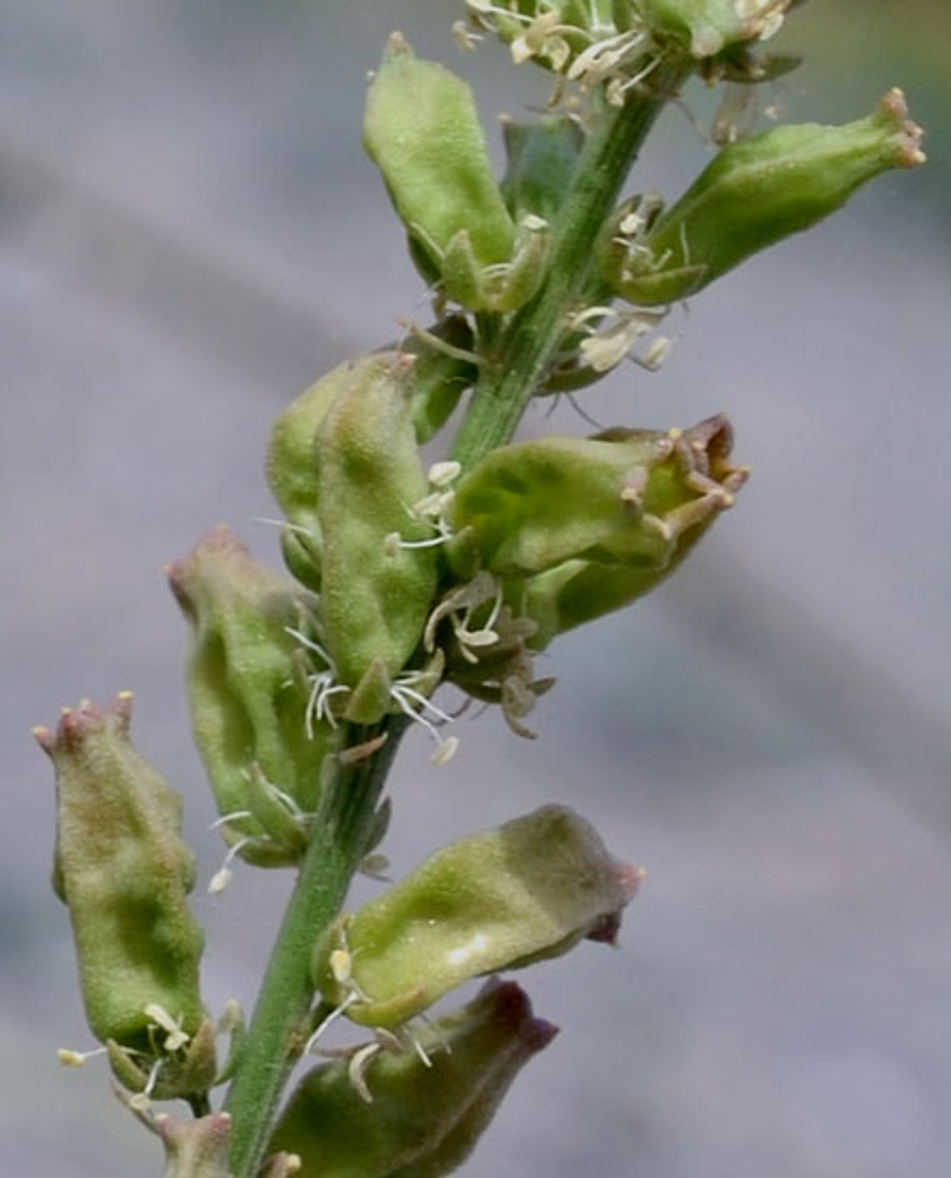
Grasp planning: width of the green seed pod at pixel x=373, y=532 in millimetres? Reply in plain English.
To fit around the green seed pod at pixel x=373, y=532, the fingers should spread 3 mm.
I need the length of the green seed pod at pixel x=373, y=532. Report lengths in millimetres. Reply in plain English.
The overall length of the green seed pod at pixel x=373, y=532 works out to 11 mm.
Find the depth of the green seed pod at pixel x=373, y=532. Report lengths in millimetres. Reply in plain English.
The camera is separated from the green seed pod at pixel x=373, y=532 by 102 mm.
